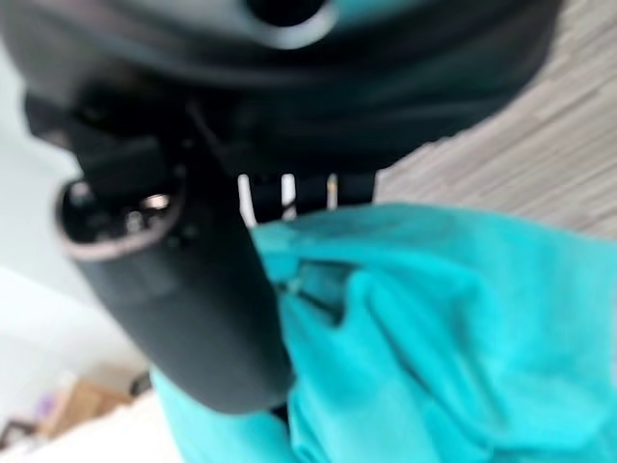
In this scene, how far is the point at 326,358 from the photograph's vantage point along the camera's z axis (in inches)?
3.12

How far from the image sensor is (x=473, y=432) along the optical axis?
0.270ft

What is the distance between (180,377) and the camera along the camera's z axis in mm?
64

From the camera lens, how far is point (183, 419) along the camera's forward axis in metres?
0.10

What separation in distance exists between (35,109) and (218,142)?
0.03 meters

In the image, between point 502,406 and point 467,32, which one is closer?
point 467,32

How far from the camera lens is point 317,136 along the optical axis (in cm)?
6.3

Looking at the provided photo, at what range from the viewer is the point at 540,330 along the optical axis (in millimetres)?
84

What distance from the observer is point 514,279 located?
0.09 meters

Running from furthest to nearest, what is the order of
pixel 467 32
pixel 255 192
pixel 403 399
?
pixel 255 192
pixel 403 399
pixel 467 32

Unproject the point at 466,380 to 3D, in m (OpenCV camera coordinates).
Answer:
(0.044, 0.039, 0.082)

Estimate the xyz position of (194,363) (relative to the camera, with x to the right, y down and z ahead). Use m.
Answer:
(-0.024, 0.025, 0.061)

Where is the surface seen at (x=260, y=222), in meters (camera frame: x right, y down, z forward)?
(-0.020, -0.008, 0.122)

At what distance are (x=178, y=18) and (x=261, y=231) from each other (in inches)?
2.70

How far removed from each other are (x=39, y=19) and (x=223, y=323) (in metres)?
0.06

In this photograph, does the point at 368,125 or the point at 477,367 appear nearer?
the point at 368,125

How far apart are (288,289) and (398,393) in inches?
1.62

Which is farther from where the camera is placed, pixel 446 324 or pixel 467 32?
pixel 446 324

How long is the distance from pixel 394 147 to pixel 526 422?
84 millimetres

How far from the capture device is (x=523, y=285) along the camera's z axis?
0.287ft

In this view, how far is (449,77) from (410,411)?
0.08 metres

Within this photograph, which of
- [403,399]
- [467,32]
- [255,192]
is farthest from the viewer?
[255,192]

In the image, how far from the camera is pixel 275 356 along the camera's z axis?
69mm
